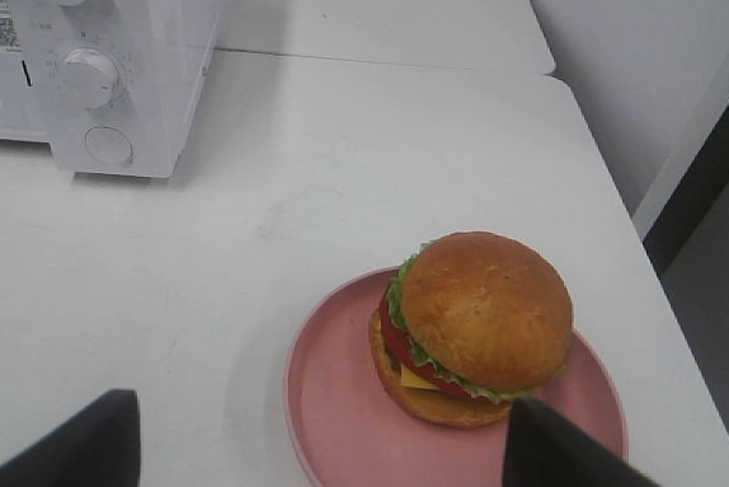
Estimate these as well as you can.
> How far do the arm's fingertips sit from the pink plate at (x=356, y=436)?
10.0 inches
> How far do the arm's fingertips sit from the burger?
8.6 inches
